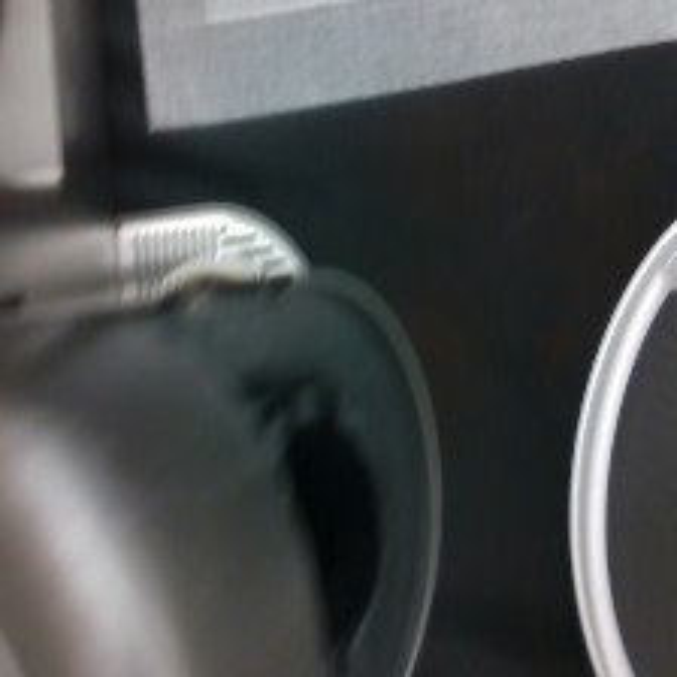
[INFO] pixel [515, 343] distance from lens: 50 cm
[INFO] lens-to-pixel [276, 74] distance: 48 cm
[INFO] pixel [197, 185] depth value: 47 cm
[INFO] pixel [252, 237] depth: 46 cm
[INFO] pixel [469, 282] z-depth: 50 cm
